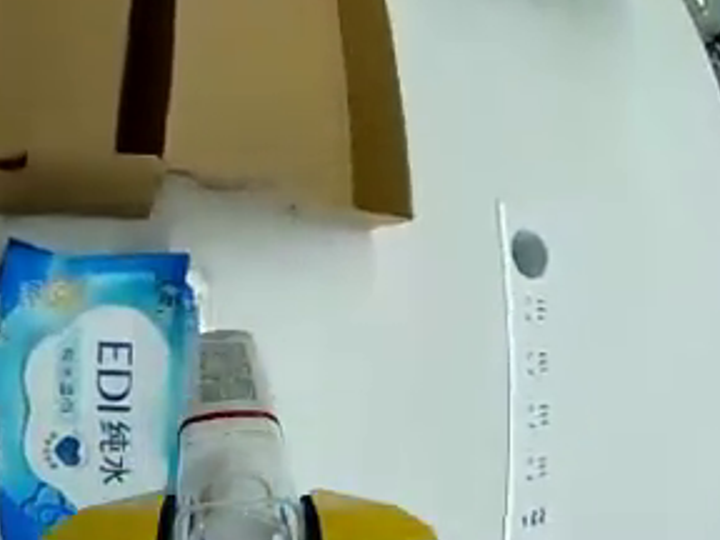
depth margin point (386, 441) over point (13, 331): 4.5in
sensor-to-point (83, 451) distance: 8.8in
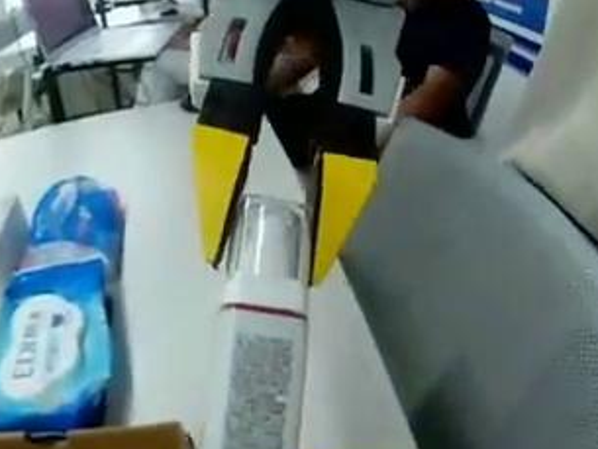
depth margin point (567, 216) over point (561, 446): 2.0in
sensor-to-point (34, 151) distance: 24.7in
